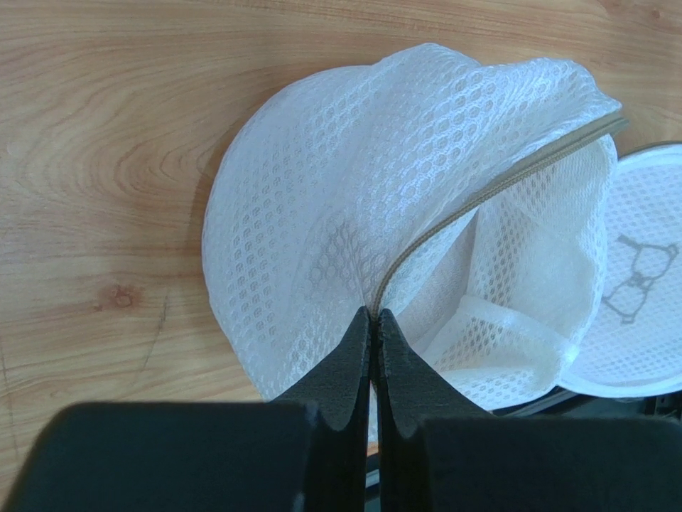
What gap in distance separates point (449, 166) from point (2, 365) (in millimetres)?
174

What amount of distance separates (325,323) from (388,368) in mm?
57

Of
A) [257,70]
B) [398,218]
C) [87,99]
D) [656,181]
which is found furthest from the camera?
[656,181]

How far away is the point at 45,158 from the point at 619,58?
32.7 centimetres

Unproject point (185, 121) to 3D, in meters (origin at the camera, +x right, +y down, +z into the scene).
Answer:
(-0.061, -0.053, 0.186)

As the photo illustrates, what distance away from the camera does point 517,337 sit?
17.2 cm

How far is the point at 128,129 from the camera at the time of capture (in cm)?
17.9

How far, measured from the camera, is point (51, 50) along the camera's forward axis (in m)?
0.164

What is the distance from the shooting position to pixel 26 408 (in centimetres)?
18.2

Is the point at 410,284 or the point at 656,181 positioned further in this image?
the point at 656,181

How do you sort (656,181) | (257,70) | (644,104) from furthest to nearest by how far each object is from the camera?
(644,104) → (656,181) → (257,70)

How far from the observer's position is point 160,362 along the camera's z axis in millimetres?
201

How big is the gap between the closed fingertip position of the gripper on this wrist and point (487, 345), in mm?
54

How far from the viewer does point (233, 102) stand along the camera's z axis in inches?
7.59

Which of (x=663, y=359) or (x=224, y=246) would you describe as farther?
(x=663, y=359)

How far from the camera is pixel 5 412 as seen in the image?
18.0 centimetres

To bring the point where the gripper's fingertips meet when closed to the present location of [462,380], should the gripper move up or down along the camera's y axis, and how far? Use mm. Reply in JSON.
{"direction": "down", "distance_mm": 26}

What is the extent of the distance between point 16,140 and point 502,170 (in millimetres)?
161

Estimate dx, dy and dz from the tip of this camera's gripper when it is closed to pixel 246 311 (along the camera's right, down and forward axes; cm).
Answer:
(-4.5, -0.1, 1.9)

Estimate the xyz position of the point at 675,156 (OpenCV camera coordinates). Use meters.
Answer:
(0.175, -0.052, 0.226)

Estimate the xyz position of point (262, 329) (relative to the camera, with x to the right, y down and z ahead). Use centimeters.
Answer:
(-2.7, 2.6, 16.4)

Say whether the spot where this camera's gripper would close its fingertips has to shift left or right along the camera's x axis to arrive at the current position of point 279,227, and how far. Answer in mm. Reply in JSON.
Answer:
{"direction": "left", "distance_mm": 32}

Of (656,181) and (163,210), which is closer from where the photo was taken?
(163,210)

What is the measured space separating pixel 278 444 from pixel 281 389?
0.439 ft

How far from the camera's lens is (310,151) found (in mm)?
157

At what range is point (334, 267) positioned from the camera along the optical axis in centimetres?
14.5
